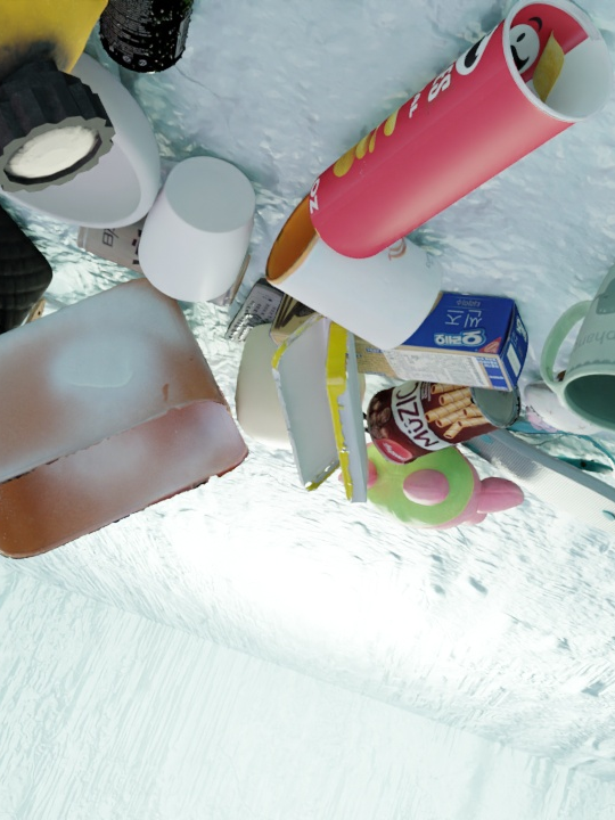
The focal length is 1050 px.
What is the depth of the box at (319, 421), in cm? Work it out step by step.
Edge pixels: (313, 319), (356, 503)
True span: about 15.9 cm
Span in pixels = sqrt((356 - 313)^2 + (503 - 319)^2) = 189 px
Distance from the camera = focal length * true span / span in pixels = 1050 * 15.9 / 189 = 88.3 cm
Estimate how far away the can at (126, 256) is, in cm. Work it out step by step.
Edge pixels: (77, 233), (242, 281)
True span: about 14.3 cm
Span in pixels = sqrt((242 - 77)^2 + (281 - 233)^2) = 172 px
Distance from the camera = focal length * true span / span in pixels = 1050 * 14.3 / 172 = 87.3 cm
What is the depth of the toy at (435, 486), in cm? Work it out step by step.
Edge pixels: (367, 486), (523, 492)
True span: about 15.9 cm
Span in pixels = sqrt((523 - 367)^2 + (492 - 486)^2) = 156 px
Distance from the camera = focal length * true span / span in pixels = 1050 * 15.9 / 156 = 107.0 cm
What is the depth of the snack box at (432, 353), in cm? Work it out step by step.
Edge pixels: (274, 319), (528, 347)
True span: about 21.0 cm
Span in pixels = sqrt((528 - 274)^2 + (347 - 319)^2) = 256 px
Distance from the camera = focal length * true span / span in pixels = 1050 * 21.0 / 256 = 86.1 cm
